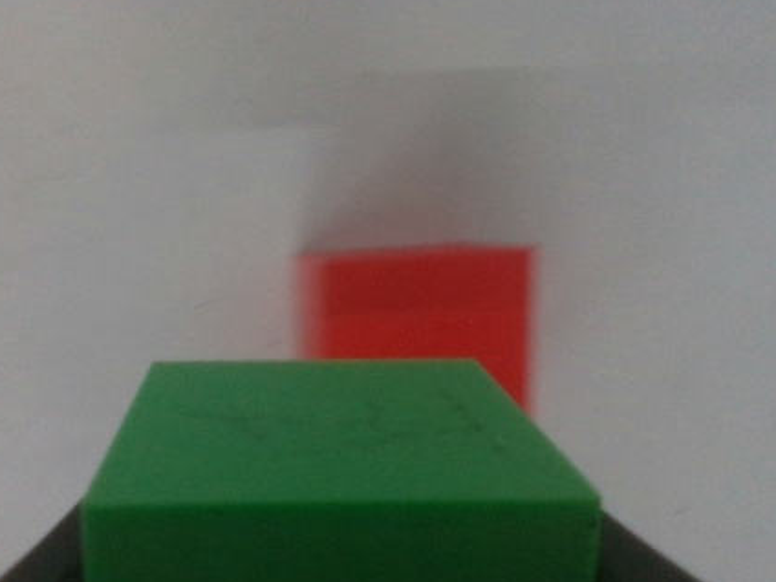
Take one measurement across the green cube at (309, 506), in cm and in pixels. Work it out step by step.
True span ≈ 5.8 cm
Opposite edges: (83, 506), (599, 506)
Apparent span = 599 - 83 = 516 px
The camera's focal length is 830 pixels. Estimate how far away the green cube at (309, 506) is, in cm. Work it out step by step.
Depth = focal length * true span / apparent span = 830 * 5.8 / 516 = 9.3 cm
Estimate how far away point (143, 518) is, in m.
0.09
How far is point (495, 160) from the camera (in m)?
0.24
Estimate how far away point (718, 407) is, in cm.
25.6
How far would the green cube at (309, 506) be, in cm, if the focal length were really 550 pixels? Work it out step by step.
Depth = focal length * true span / apparent span = 550 * 5.8 / 516 = 6.2 cm
